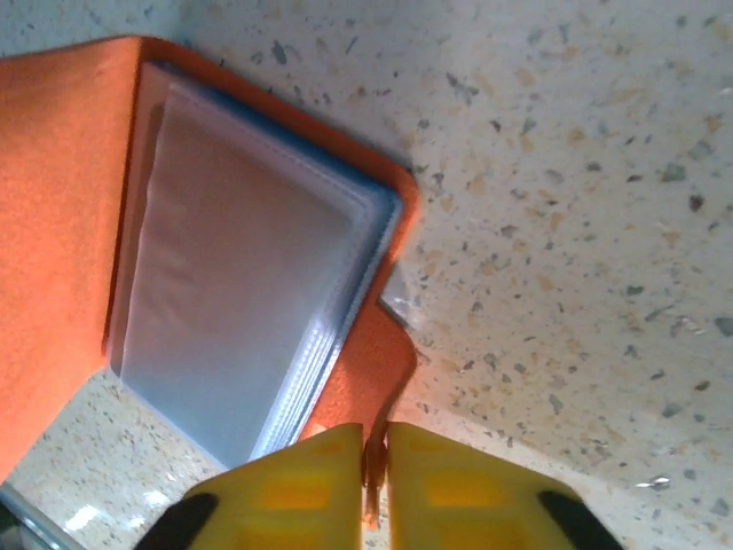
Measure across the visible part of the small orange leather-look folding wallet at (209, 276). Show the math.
Physical size ≈ 10.9 cm
Edges: (209, 62), (209, 453)
Apparent size = 453 - 62 = 391 px
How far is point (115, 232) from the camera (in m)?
0.128
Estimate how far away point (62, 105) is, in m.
0.100
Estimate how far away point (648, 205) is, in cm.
7.2
